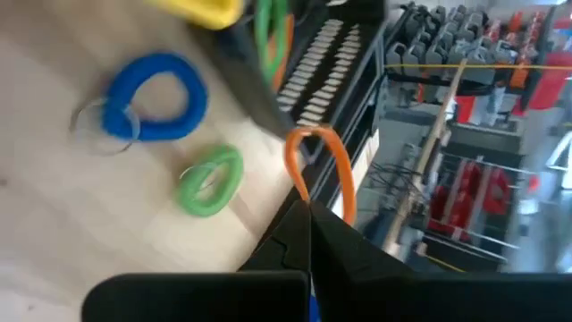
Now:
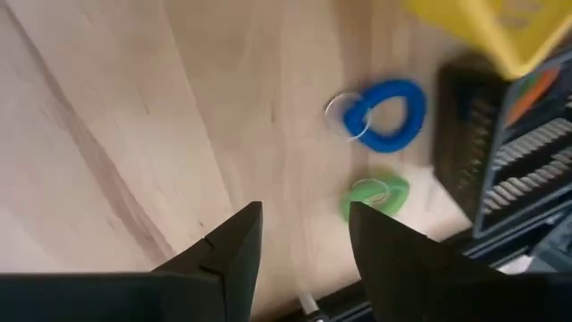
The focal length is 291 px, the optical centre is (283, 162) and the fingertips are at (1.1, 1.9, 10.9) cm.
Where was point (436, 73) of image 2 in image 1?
[185, 29]
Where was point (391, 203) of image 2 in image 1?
[232, 172]
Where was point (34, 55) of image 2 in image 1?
out of view
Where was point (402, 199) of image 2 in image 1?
[240, 163]
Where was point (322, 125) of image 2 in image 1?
[87, 150]
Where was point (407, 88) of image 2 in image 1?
[160, 62]
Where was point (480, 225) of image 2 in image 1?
[306, 151]
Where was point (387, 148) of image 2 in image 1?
[184, 129]
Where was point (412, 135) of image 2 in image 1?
[203, 101]
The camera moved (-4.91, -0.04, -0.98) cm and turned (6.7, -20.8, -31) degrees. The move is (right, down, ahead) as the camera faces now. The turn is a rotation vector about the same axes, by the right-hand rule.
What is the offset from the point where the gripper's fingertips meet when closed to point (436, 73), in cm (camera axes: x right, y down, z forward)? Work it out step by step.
Match in image 1: (185, 29)
Lens distortion: small
Without the rotation = (185, 29) rotated by (-6.7, 20.8, 31) degrees = (359, 66)
Parallax in x = 359 - 436 = -77 px
Pixels from centre = 359 - 283 = 76 px
Depth = (focal length * move right - pixels from centre * move ahead) / parallax = (291 * (-4.91) - 76 * (-0.98)) / (-77) = (-1428.81 - (-74.48)) / (-77) = -1354.33 / (-77) = 17.6 cm
Right of the camera = (x - centre x) * depth / focal length = (436 - 283) * 17.6 / 291 = 9.3 cm
Down from the camera = (y - centre y) * depth / focal length = (73 - 162) * 17.6 / 291 = -5.4 cm
From the fingertips = (right, down, depth) - fingertips = (9.3, -5.4, 17.6) - (1.1, 1.9, 10.9) = (8.2, -7.3, 6.7) cm
Between the fingers? no
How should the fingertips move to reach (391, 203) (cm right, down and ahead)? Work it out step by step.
Match in image 1: (232, 172)
Lens distortion: small
Without the rotation = (232, 172) rotated by (-6.7, 20.8, 31) degrees = (327, 205)
Parallax in x = 327 - 391 = -64 px
Pixels from centre = 327 - 283 = 44 px
Depth = (focal length * move right - pixels from centre * move ahead) / parallax = (291 * (-4.91) - 44 * (-0.98)) / (-64) = (-1428.81 - (-43.12)) / (-64) = -1385.69 / (-64) = 21.7 cm
Right of the camera = (x - centre x) * depth / focal length = (391 - 283) * 21.7 / 291 = 8.1 cm
Down from the camera = (y - centre y) * depth / focal length = (203 - 162) * 21.7 / 291 = 3.1 cm
From the fingertips = (right, down, depth) - fingertips = (8.1, 3.1, 21.7) - (1.1, 1.9, 10.9) = (7.0, 1.2, 10.8) cm
Between the fingers? no
